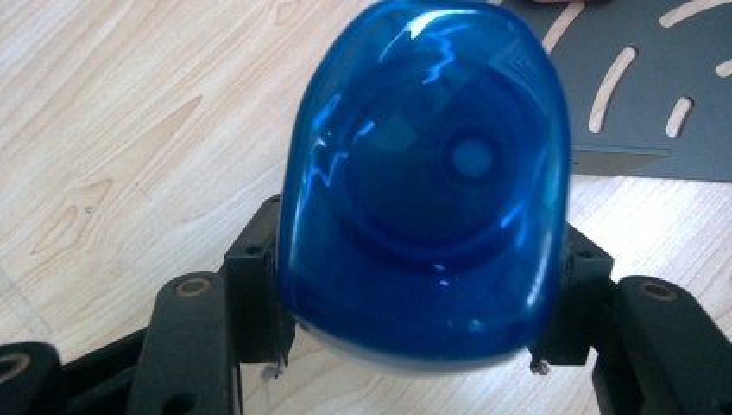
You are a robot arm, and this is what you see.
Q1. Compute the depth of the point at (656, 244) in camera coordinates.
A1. 19.7 centimeters.

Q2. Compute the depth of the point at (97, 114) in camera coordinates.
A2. 22.7 centimeters.

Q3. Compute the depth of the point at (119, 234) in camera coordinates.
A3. 21.5 centimeters.

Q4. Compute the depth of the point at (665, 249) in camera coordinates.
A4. 19.6 centimeters.

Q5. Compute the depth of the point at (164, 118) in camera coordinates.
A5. 22.4 centimeters.

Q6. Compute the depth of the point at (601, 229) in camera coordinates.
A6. 20.0 centimeters.

